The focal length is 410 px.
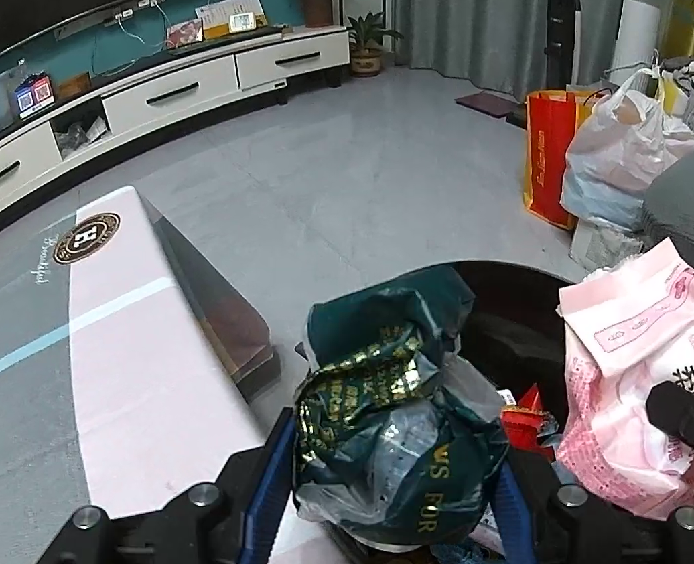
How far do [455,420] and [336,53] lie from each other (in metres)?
2.15

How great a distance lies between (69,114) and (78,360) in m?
1.64

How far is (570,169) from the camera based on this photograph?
0.81 m

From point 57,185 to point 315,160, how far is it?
1156 millimetres

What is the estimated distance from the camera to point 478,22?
1805 mm

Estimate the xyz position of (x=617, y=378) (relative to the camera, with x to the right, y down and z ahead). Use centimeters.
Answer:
(10.4, 3.6, 13.1)

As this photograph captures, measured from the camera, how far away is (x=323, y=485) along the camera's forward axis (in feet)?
0.31

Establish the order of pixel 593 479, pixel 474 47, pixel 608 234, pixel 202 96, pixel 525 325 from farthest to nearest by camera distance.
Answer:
pixel 474 47 → pixel 202 96 → pixel 608 234 → pixel 525 325 → pixel 593 479

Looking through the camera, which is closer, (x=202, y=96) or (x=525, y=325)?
(x=525, y=325)

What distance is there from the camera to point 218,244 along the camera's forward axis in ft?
3.50

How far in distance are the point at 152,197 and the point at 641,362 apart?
4.814 feet

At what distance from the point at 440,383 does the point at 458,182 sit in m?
1.22

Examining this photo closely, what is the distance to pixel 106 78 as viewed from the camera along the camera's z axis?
1373 mm

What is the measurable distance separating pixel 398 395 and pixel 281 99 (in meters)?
2.02

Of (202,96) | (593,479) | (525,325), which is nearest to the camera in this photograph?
(593,479)

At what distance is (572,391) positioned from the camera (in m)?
0.14

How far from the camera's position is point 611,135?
0.66 meters

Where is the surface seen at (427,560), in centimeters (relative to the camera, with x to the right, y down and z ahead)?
(4.8, 17.8, 21.7)

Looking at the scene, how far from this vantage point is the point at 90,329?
268 millimetres

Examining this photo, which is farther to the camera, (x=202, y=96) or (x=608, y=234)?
(x=202, y=96)

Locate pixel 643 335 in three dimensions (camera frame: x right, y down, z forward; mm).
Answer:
(118, 20, 133)

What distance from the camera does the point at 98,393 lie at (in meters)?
0.23

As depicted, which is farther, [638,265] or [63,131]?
[63,131]
